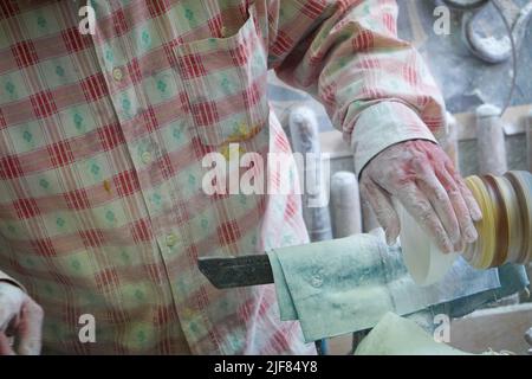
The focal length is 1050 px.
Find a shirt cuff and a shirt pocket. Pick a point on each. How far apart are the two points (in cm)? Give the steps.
Shirt cuff: at (384, 130), depth ≈ 112.7 cm
Shirt pocket: at (226, 84), depth ≈ 119.3 cm
Difference across the image ≈ 18.1 cm
Depth difference = 119.3 − 112.7 = 6.6 cm
Straight-line distance = √(difference across the image² + depth difference²) = √(18.1² + 6.6²) = 19.3 cm
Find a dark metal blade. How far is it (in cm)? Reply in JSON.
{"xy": [237, 271], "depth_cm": 112.0}
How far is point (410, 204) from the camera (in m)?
1.09
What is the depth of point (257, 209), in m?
1.24
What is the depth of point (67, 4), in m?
1.10
